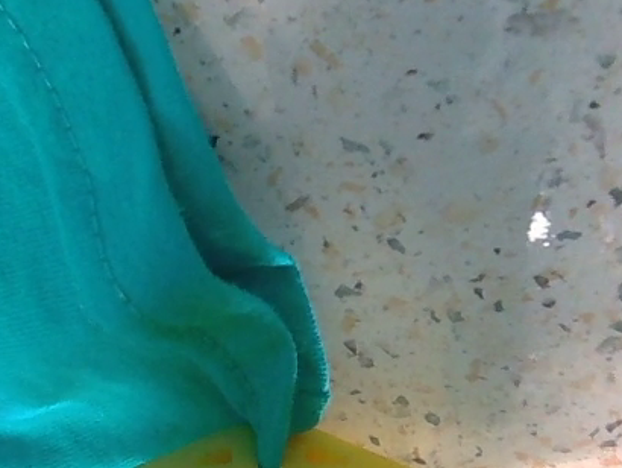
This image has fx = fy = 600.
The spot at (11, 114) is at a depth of 7 cm.
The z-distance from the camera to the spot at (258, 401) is 8 cm.
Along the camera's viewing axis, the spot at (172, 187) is 7 cm out.
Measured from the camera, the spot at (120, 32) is 7 cm away.
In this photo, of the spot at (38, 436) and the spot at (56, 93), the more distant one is the spot at (38, 436).
